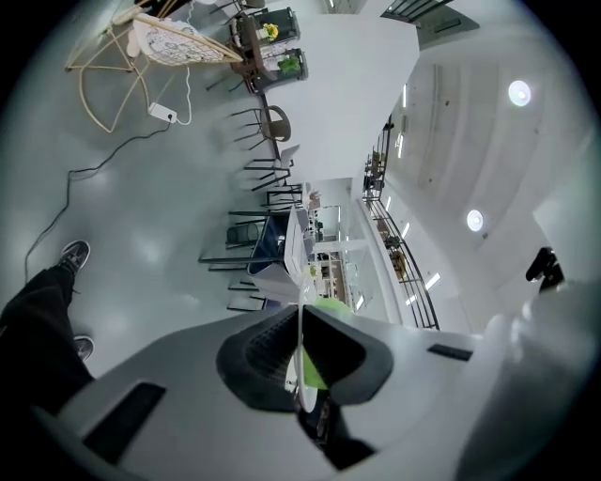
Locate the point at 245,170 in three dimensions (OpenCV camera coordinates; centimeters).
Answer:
(-78.3, -96.3, 183.9)

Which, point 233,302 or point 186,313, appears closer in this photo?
point 186,313

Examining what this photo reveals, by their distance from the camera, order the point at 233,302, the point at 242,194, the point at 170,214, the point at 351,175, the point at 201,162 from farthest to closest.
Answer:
the point at 351,175
the point at 242,194
the point at 233,302
the point at 201,162
the point at 170,214

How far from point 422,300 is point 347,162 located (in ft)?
13.284

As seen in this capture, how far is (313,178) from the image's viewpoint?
3.658m

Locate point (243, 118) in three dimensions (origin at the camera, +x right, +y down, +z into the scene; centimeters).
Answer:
(-86.7, -182.1, 170.4)

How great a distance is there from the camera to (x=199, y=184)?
1.054m

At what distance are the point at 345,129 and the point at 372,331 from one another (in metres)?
3.628

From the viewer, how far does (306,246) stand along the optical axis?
188.1 centimetres

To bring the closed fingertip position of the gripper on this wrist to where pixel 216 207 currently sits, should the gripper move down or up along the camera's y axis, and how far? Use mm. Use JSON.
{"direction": "up", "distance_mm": 360}

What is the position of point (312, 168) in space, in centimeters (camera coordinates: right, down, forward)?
(29.5, -176.2, 338.2)

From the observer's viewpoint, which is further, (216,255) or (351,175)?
(351,175)

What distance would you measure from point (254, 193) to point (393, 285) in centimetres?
345.6

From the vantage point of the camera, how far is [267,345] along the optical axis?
67mm

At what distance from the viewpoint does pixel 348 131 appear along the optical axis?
2622 millimetres

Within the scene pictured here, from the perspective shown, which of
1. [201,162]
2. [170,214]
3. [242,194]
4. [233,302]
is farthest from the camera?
[242,194]

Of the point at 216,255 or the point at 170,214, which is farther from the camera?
the point at 216,255

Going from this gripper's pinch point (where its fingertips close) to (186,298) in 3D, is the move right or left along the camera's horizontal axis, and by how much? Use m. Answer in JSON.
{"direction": "left", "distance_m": 0.841}

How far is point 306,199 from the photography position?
213.0 cm

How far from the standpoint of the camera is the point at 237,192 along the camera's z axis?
64.39 inches

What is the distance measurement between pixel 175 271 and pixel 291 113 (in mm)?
3169

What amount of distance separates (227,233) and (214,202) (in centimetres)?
34.9

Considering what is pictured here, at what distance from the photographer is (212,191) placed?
122.4cm

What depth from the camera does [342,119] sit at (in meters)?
2.411

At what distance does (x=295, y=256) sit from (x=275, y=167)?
1288 millimetres

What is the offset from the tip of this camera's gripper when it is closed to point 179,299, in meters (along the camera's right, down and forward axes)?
(-0.850, 0.375, 0.659)

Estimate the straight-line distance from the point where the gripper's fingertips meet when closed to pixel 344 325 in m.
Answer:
0.042
